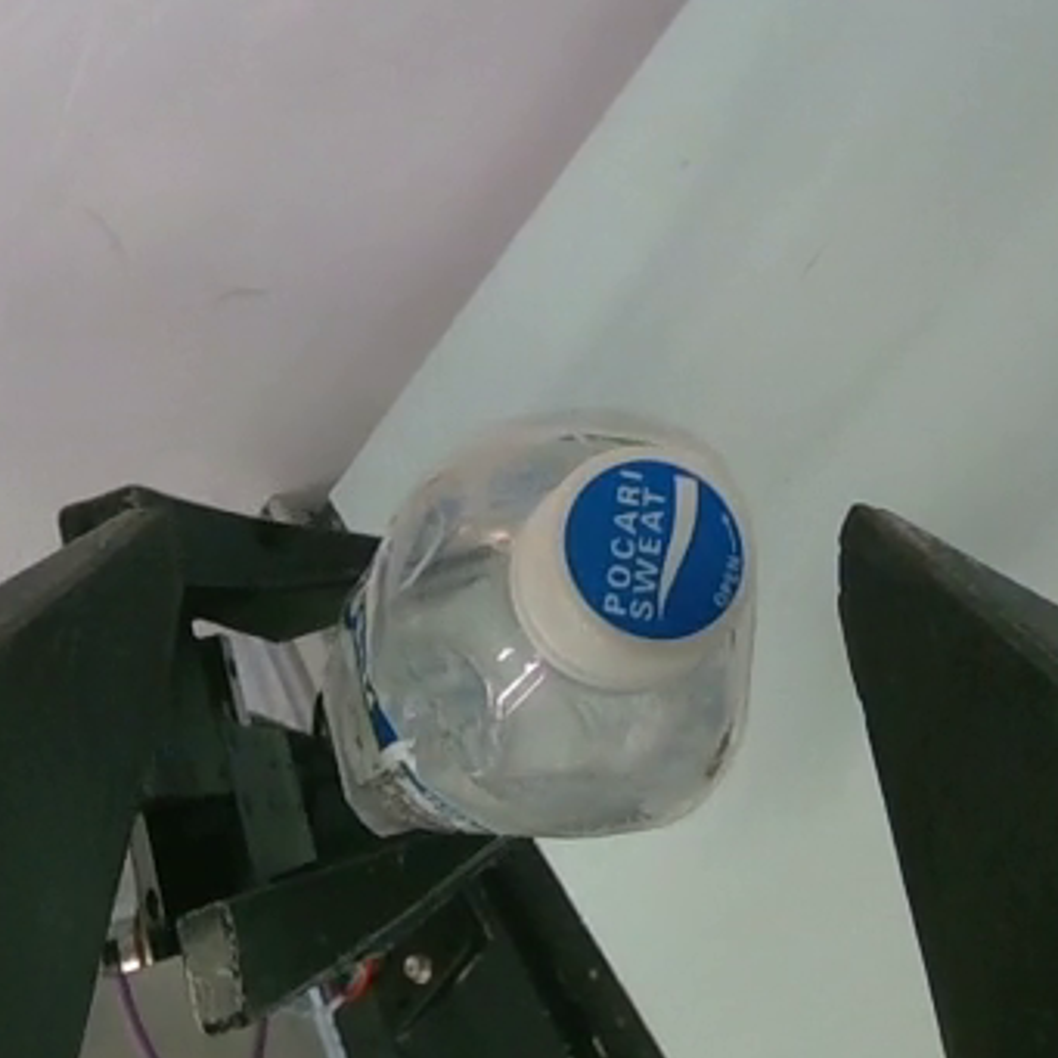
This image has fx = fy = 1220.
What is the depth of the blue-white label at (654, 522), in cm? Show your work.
True span: about 2.4 cm
Edges: (654, 460), (654, 637)
Apparent span = 637 - 460 = 177 px
Distance from the camera = focal length * true span / apparent span = 1220 * 2.4 / 177 = 16.5 cm
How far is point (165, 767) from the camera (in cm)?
24.5
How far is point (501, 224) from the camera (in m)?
0.897
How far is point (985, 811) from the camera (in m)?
0.104
